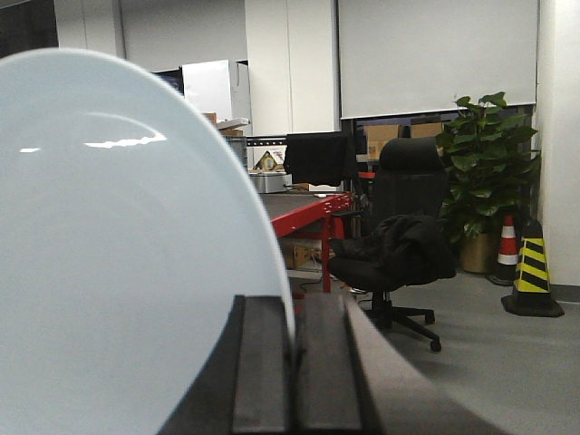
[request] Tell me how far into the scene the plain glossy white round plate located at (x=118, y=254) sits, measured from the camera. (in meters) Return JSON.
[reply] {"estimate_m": 0.150}
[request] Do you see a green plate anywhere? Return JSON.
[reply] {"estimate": false}
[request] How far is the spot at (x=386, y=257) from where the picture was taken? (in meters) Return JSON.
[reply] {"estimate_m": 2.150}
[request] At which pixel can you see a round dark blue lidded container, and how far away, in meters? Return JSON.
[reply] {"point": null, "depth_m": null}
